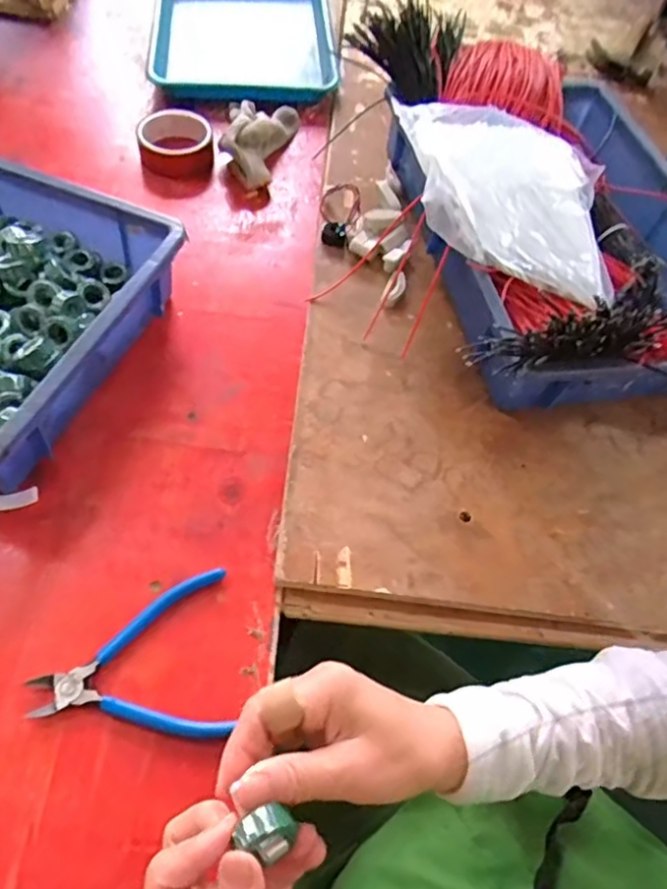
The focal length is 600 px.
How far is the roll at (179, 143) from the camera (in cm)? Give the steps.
Edges: (137, 143), (213, 143)
Actual size ~ 9.1 cm
Apparent size = 213 - 137 = 76 px
Depth = focal length * actual size / apparent size = 600 * 9.1 / 76 = 71.8 cm
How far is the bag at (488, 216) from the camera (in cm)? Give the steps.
Edges: (391, 99), (612, 298)
Actual size ~ 29.2 cm
Apparent size = sqrt((612 - 391)**2 + (298 - 99)**2) = 297 px
Depth = focal length * actual size / apparent size = 600 * 29.2 / 297 = 59.0 cm
